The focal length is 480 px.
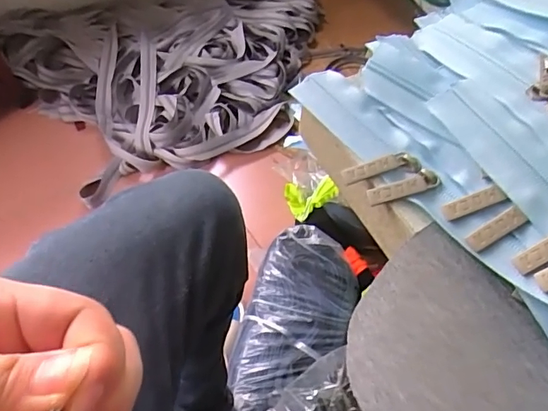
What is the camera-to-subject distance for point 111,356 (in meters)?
0.161

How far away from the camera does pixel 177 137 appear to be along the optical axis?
3.789 feet

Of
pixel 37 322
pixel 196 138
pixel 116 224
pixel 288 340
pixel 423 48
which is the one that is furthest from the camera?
pixel 196 138

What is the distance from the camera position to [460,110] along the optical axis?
10.31 inches

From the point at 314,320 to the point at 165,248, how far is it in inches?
20.91

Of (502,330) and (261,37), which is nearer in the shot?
(502,330)

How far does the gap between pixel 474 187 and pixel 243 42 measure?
116.5 cm

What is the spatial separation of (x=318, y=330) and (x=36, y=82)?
0.938m

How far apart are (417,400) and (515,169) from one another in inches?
4.71

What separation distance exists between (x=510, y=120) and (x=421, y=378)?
13.6 centimetres

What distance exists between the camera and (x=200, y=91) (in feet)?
4.098

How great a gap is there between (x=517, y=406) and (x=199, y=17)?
1345 millimetres

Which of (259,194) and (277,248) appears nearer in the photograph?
(277,248)

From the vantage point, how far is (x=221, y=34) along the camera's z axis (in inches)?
51.43

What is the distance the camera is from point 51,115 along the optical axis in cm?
123.0

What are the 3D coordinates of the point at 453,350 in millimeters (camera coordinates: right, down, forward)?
(82, 66, 219)

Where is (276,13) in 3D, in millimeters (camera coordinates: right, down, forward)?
(7, -565, 1410)

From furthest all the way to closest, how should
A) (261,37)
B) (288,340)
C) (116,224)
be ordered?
(261,37) → (288,340) → (116,224)

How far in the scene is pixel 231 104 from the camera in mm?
1237

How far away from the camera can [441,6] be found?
34.7cm

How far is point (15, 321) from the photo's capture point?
0.553ft

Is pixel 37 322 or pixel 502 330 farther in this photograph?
pixel 502 330

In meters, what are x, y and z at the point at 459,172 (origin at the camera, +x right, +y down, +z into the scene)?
(0.098, -0.017, 0.255)
